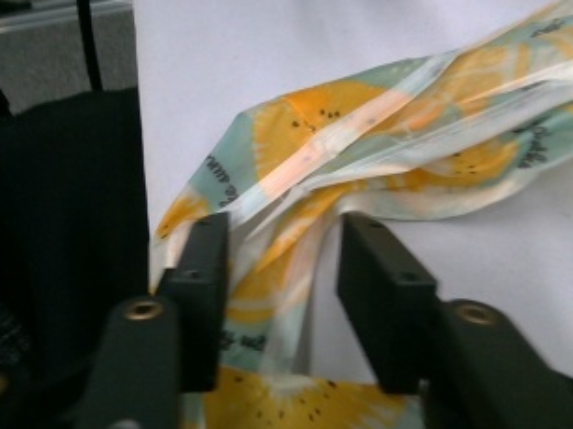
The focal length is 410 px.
What depth does the camera see the surface at <249, 90> at, in cm? Answer in JSON.
=> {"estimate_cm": 14}
Which one is deeper in the image, the surface at <152, 174> or the surface at <267, 234>? Answer in JSON.
=> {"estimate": "surface at <152, 174>"}
Tell me the distance from the camera to the surface at <346, 49>. Give it in cm. Answer in JSON.
=> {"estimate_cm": 15}
